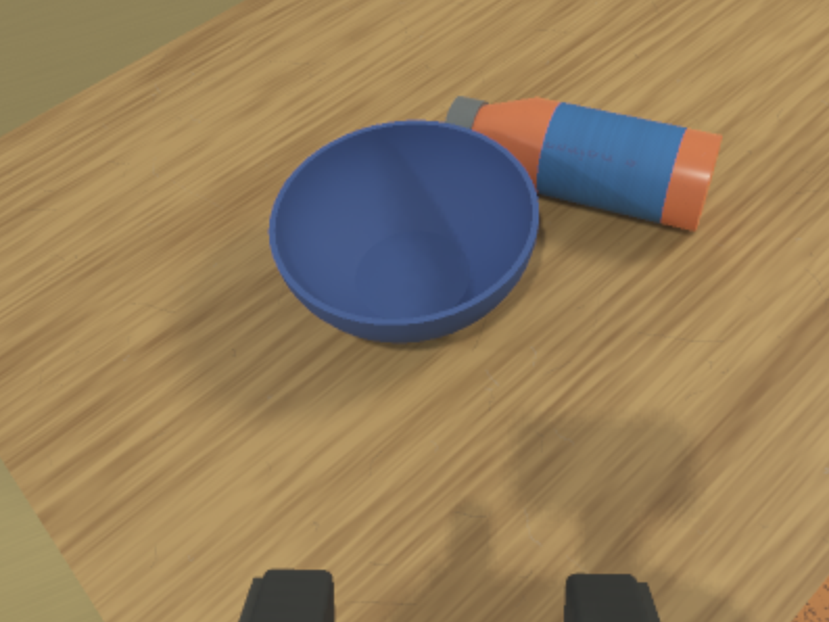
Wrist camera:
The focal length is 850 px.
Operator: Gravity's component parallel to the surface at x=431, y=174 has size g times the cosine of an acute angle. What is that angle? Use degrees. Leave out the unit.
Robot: 35
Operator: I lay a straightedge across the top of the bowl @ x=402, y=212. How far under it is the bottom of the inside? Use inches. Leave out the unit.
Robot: 1.6
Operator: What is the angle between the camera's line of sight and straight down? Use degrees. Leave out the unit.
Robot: 36
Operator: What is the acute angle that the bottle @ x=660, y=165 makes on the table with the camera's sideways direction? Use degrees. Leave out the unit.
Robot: 23
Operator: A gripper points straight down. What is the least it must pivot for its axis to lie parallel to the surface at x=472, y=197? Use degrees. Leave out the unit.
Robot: 40
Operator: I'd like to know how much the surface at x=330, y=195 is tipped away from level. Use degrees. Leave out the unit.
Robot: 60
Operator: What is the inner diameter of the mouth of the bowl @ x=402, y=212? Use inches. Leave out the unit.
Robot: 4.1
